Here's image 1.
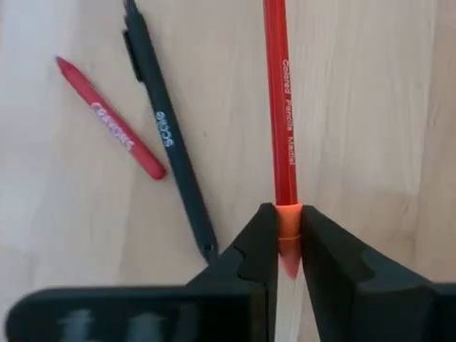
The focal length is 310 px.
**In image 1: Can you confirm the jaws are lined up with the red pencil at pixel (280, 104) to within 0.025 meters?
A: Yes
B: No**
B

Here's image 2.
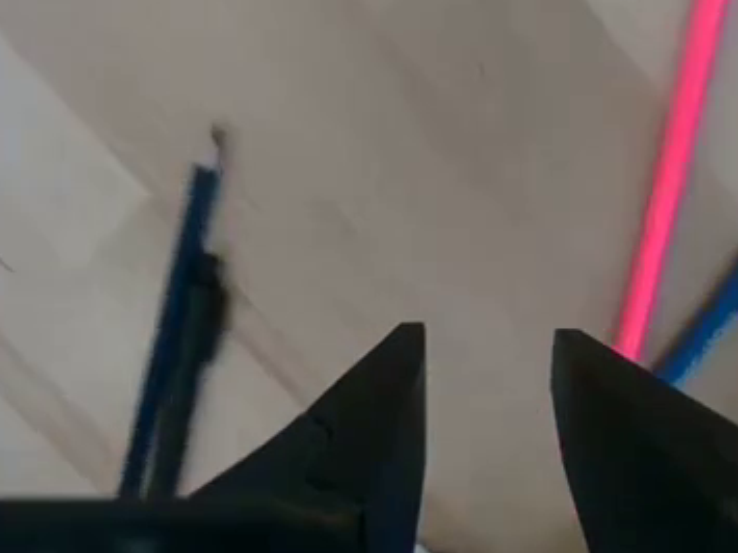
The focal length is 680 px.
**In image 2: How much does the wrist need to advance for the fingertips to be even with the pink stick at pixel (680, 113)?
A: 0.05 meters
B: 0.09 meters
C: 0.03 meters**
B

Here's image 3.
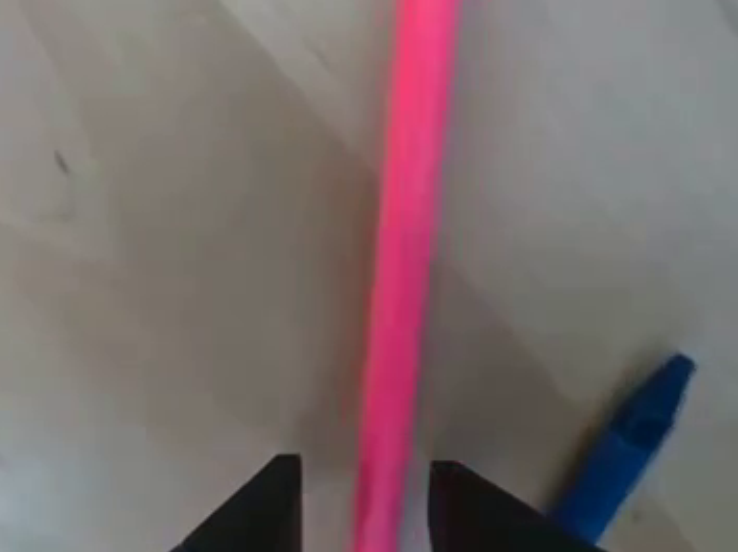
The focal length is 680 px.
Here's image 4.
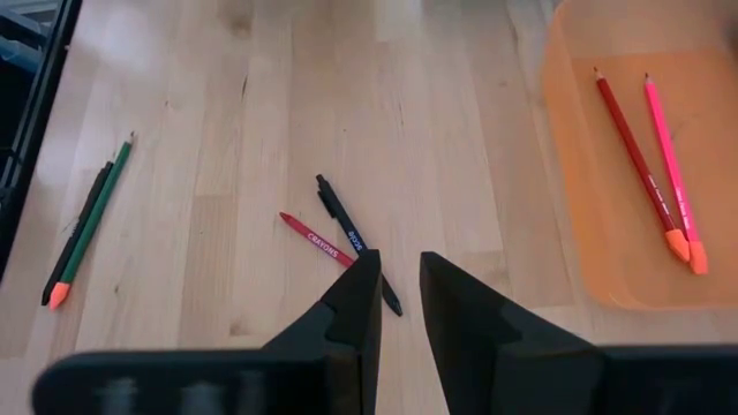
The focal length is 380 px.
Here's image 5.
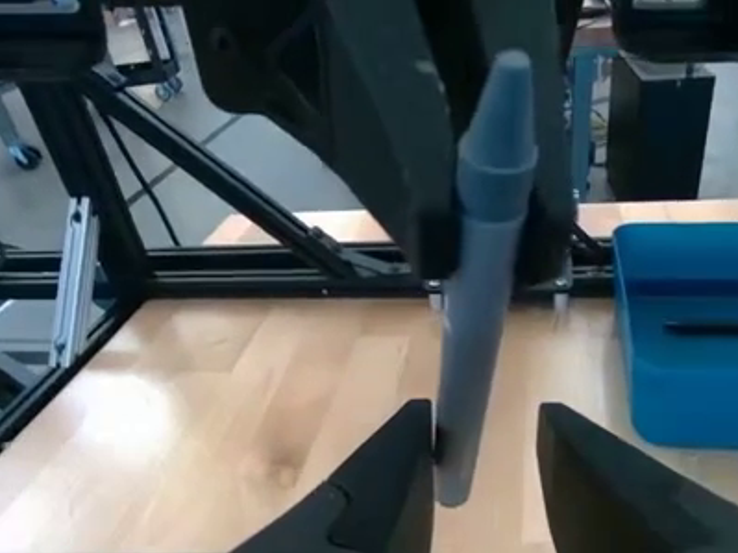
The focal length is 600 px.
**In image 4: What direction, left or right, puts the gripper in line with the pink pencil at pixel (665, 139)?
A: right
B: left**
A

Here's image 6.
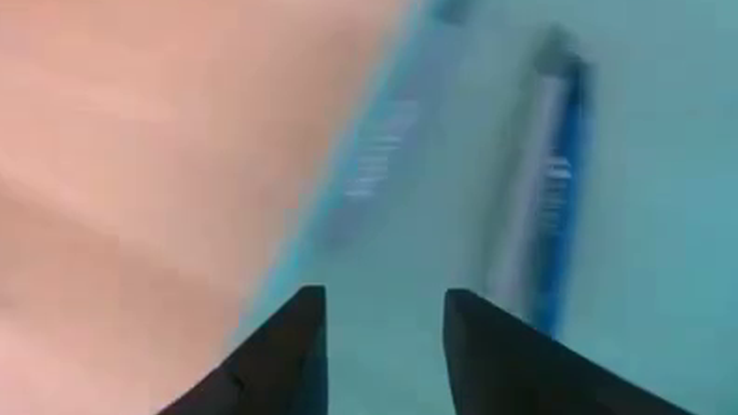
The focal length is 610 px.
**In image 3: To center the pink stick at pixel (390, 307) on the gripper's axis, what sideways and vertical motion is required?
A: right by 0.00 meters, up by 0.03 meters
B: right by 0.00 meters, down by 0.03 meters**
A

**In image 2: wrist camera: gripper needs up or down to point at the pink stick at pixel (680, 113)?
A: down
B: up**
B

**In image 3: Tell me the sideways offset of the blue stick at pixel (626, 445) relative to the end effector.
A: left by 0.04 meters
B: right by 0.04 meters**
B

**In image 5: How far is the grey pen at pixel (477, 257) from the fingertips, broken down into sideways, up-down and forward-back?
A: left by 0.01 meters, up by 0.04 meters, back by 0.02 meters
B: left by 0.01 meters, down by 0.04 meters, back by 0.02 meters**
A

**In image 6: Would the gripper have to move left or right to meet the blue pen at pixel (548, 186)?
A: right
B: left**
A

